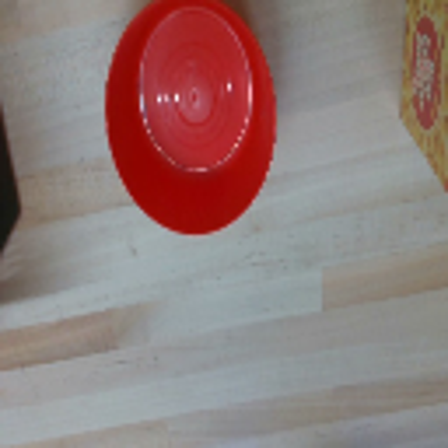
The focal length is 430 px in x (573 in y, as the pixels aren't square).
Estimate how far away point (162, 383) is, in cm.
46.4
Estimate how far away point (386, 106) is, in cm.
35.8
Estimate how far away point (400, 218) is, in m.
0.394
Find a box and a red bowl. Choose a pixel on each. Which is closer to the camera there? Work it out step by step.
Box: at (425, 82), depth: about 30.5 cm
Red bowl: at (190, 96), depth: about 35.4 cm
Depths: 30.5 < 35.4
Answer: box
